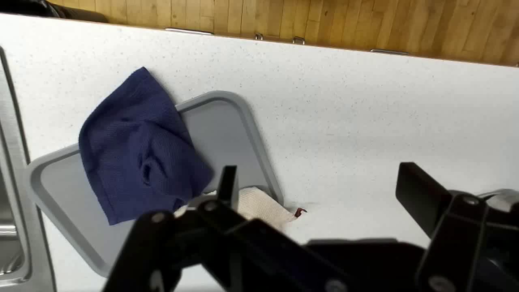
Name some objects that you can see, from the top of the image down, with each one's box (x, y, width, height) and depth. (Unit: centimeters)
1. metal sink: [0, 47, 55, 245]; 59.3 cm
2. dark blue cloth: [79, 67, 134, 158]; 47.5 cm
3. gray plastic tray: [24, 91, 259, 186]; 53.8 cm
4. cream cloth: [174, 187, 122, 43]; 55.5 cm

